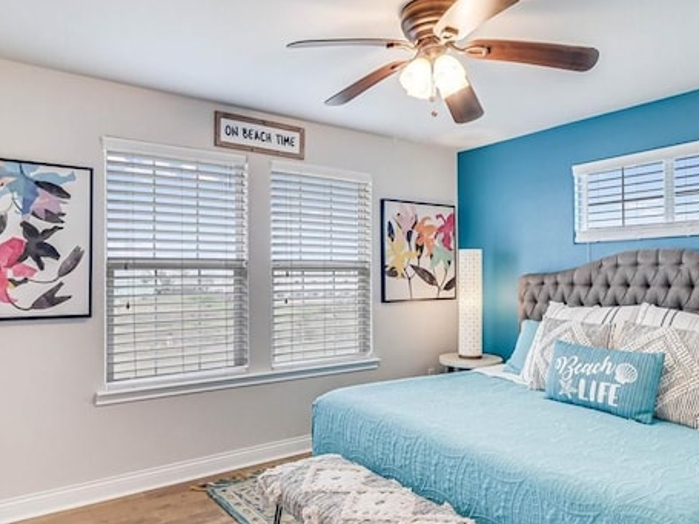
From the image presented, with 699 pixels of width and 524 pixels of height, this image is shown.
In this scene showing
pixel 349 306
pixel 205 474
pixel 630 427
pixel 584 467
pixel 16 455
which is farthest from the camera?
pixel 349 306

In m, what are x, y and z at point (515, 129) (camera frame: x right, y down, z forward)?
(1.27, -1.00, 4.01)

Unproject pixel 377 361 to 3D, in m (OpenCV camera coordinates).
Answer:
(0.22, 0.80, 4.12)

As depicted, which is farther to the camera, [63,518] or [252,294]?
[252,294]

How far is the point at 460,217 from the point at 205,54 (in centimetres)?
273

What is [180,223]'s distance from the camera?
10.8 feet

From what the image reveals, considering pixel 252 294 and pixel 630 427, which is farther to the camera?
pixel 252 294

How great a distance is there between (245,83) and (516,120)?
1939mm

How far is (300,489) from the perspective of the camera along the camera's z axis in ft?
6.77

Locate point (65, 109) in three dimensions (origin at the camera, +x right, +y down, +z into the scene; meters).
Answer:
(-1.57, -0.84, 2.93)

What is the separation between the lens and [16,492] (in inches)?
108

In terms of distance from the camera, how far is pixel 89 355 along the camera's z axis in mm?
2975

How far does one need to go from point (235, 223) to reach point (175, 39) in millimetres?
1282

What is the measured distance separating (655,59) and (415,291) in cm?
233

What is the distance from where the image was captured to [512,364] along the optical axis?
349cm

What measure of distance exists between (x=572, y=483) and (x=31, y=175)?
292 centimetres

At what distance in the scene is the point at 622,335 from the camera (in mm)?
2738

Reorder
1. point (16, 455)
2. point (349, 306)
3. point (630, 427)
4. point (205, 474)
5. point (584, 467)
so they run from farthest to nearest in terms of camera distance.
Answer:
point (349, 306)
point (205, 474)
point (16, 455)
point (630, 427)
point (584, 467)

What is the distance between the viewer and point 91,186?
2.98 metres

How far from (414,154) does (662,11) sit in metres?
2.33

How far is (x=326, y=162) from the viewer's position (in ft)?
12.8

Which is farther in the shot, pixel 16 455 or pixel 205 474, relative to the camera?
pixel 205 474

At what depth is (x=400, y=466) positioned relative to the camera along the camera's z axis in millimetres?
2275
